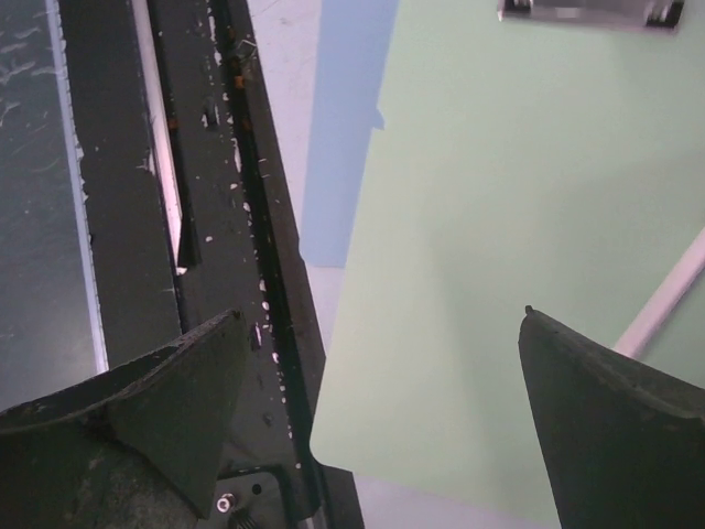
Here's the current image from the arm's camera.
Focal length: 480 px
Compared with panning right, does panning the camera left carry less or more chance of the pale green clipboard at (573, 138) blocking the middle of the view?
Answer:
less
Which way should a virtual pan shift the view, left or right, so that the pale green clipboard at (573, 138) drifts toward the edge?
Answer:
left
